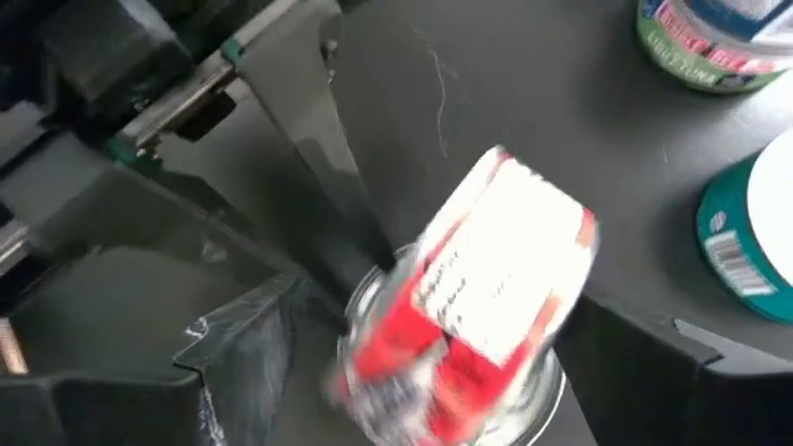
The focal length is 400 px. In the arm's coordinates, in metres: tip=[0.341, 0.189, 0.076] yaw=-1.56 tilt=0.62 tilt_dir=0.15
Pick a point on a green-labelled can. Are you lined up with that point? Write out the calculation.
Green-labelled can: pixel (720, 63)
Going straight down, the gripper lands at: (434, 287)
Error right in the picture ≈ 0.139 m
Error up in the picture ≈ 0.113 m
Picture right, in the arm's axes = (cos(yaw), sin(yaw)) = (cos(-1.56), sin(-1.56)) = (0.011, -1.000)
Picture up, in the arm's axes = (-sin(yaw), cos(yaw)) = (1.000, 0.011)
Move = error right · picture right + error up · picture up = 0.139 · (0.011, -1.000) + 0.113 · (1.000, 0.011) = (0.115, -0.138) m
Goal = tip + move = (0.341, 0.189) + (0.115, -0.138) = (0.456, 0.051) m
Length of the move = √(0.115² + (-0.138)²) = 0.180 m
Lined up (within 0.02 m)? 0.180 ≥ 0.02, so no
